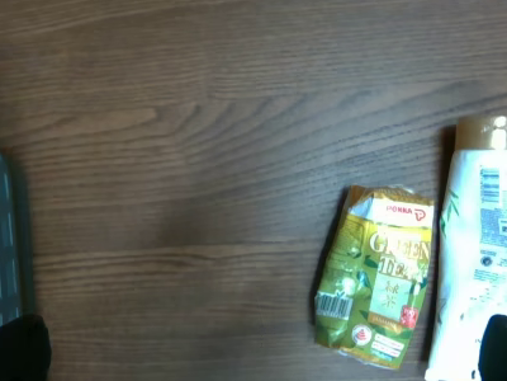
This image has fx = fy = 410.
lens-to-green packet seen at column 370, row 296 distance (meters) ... 0.310
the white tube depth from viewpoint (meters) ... 0.309
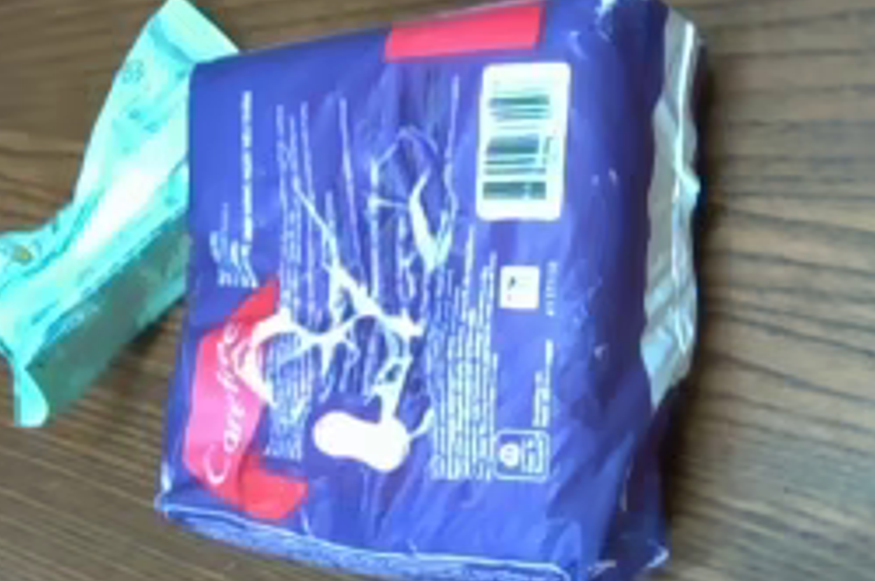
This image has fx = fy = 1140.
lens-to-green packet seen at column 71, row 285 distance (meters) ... 0.341
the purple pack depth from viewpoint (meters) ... 0.246
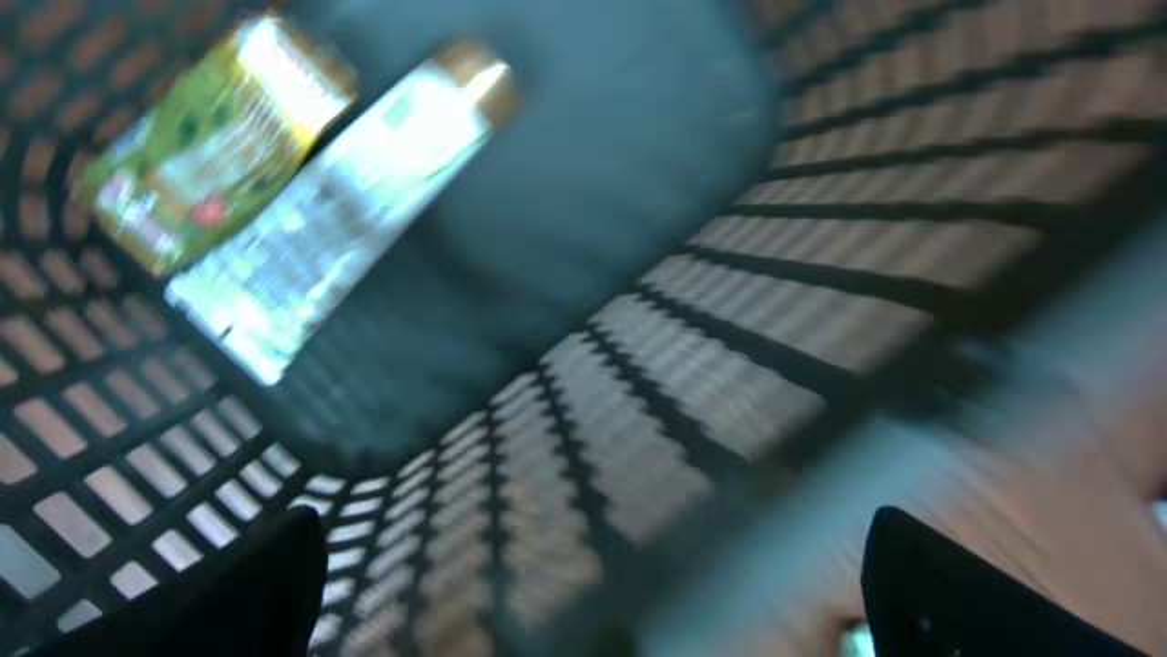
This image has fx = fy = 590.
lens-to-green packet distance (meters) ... 0.289
